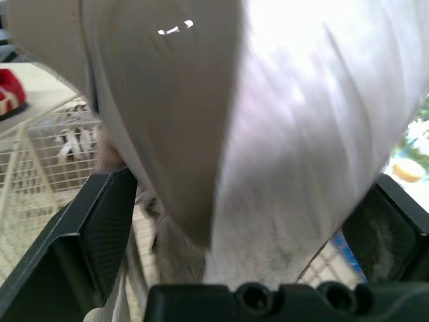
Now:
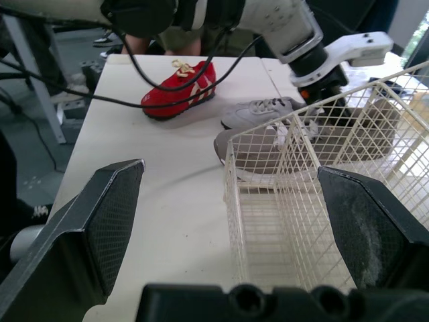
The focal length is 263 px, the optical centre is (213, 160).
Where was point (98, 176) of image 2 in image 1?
on the gripper
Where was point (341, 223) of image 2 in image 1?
on the gripper
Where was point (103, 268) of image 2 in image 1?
on the gripper
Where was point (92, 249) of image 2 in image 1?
on the gripper
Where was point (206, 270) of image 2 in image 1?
out of view
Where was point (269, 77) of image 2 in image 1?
hidden
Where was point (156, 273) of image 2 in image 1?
out of view
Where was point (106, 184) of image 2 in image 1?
on the gripper
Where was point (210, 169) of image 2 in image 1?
out of view
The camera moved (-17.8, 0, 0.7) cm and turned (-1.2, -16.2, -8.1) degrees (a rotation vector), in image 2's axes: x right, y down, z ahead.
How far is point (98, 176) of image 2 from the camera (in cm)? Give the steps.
Match in image 1: it moves with the camera, so can't triangulate
Estimated depth ≈ 7.5 cm
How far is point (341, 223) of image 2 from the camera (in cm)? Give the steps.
Match in image 1: it moves with the camera, so can't triangulate
Estimated depth ≈ 8.4 cm
